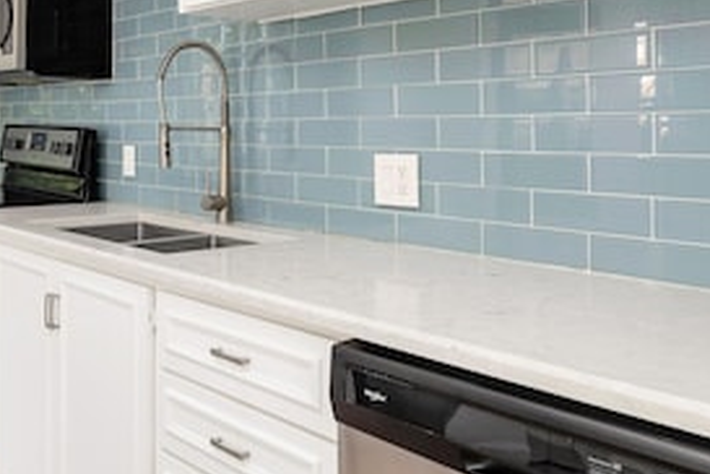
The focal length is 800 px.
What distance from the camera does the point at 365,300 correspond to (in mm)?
1366

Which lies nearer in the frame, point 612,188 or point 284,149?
point 612,188

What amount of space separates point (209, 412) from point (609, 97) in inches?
37.7

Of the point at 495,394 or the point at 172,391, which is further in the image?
the point at 172,391

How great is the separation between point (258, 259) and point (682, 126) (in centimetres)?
83

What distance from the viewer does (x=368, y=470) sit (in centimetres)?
125

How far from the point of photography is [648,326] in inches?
50.2

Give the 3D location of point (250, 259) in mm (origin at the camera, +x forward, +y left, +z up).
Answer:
(1727, 227, -46)

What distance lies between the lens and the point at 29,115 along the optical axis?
333cm

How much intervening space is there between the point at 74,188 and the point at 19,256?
0.82 m

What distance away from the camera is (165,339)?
1.63 metres

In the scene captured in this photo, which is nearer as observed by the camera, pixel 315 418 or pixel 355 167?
pixel 315 418

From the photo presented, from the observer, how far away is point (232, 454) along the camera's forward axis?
150 centimetres

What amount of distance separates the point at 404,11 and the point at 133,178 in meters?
1.28

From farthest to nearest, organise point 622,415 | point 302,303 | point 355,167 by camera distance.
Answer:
point 355,167, point 302,303, point 622,415

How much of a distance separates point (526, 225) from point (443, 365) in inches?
26.4

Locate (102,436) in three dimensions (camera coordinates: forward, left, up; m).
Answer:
(1.84, 0.58, -0.46)

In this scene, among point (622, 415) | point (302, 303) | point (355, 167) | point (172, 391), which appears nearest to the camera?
point (622, 415)

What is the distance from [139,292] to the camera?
1.69 meters

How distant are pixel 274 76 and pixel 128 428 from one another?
103 centimetres

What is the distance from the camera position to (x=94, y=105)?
2903 millimetres

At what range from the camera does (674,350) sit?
1.15 metres

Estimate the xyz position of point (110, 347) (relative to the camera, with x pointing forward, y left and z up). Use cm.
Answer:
(178, 55, -25)
